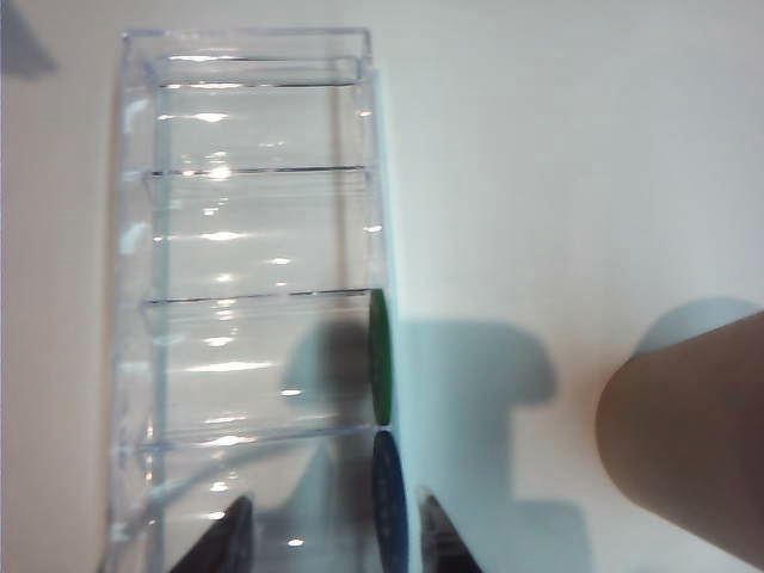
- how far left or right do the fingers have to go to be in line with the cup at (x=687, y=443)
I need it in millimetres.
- Roughly 75 mm to the right for the cup at (x=687, y=443).
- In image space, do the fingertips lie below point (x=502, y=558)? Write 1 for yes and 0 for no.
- 0.
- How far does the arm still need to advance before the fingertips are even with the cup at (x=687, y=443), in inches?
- Looks like 1.0 in.
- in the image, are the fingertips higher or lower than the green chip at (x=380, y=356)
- The fingertips are lower in the image.
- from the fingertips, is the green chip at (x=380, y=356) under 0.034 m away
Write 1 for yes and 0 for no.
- 0
